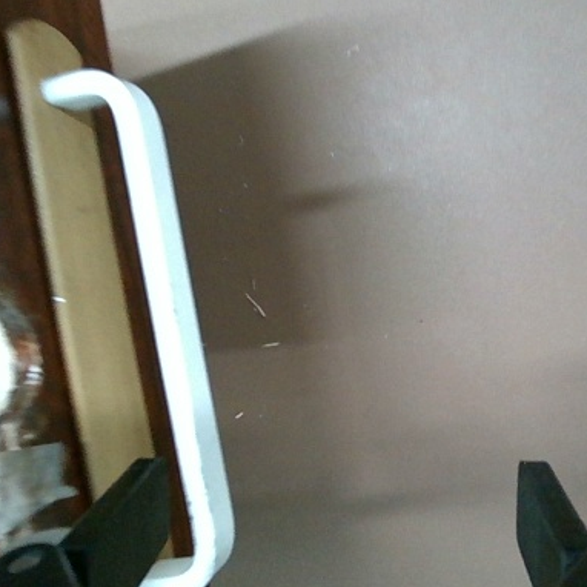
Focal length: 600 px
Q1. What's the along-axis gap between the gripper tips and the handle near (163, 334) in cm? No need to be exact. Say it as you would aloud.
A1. One centimetre.

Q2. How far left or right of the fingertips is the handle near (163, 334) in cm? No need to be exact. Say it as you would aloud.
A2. Five centimetres left.

